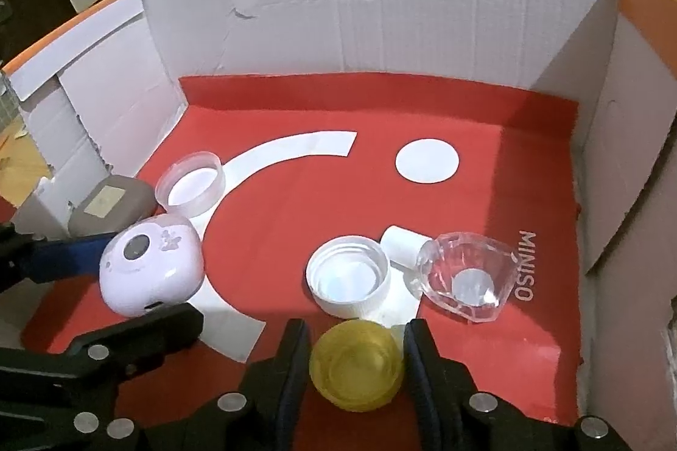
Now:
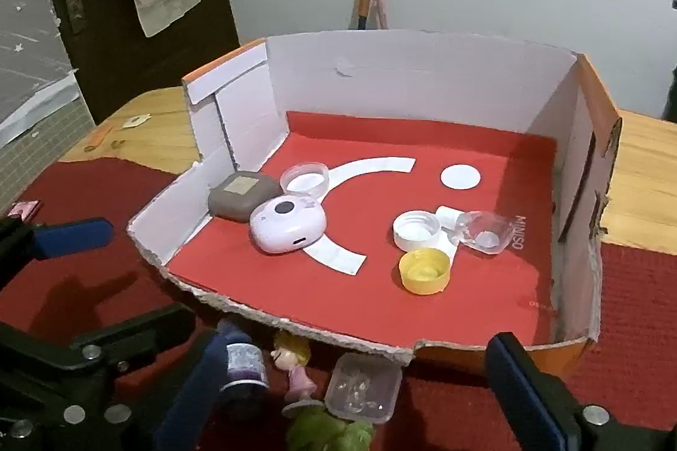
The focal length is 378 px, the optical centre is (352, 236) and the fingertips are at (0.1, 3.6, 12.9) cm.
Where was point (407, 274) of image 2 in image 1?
[328, 372]
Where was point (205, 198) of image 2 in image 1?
[66, 224]
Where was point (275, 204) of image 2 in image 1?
[126, 240]
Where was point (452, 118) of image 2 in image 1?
[414, 68]
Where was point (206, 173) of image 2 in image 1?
[64, 188]
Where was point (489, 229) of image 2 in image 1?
[475, 265]
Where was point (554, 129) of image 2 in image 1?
[576, 84]
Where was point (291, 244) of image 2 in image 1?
[143, 311]
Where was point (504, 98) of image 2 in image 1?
[496, 36]
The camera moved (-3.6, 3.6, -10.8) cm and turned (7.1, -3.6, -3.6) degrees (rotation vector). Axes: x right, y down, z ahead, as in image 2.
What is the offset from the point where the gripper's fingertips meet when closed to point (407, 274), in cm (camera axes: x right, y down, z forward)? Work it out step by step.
Same point in image 1: (328, 372)
Lens distortion: small
With the camera's turn undone = (328, 372) rotated by (-7.1, 3.6, 3.6) degrees = (341, 426)
Disparity in y = 426 - 274 = 152 px
Pixels from centre = 426 - 236 = 190 px
Depth = (focal length * move down - pixels from centre * move ahead) / disparity = (378 * 3.6 - 190 * (-10.8)) / 152 = (1360.8 - (-2052)) / 152 = 3412.8 / 152 = 22.5 cm
Right of the camera = (x - centre x) * depth / focal length = (407 - 352) * 22.5 / 378 = 3.3 cm
Down from the camera = (y - centre y) * depth / focal length = (274 - 236) * 22.5 / 378 = 2.3 cm
Offset = (right, down, depth) - fingertips = (3.3, 2.3, 22.5) - (0.1, 3.6, 12.9) = (3.2, -1.3, 9.6) cm
Is that point where the fingertips would close? no
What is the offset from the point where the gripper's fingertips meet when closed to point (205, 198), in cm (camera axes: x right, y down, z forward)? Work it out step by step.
Same point in image 1: (66, 224)
Lens distortion: too large to triangulate
Estimated depth ~ 29.4 cm
Right of the camera ~ -12.1 cm
Down from the camera ~ -3.1 cm
Offset = (right, down, depth) - fingertips = (-12.1, -3.1, 29.4) - (0.1, 3.6, 12.9) = (-12.2, -6.7, 16.5) cm
Is that point where the fingertips would close? no
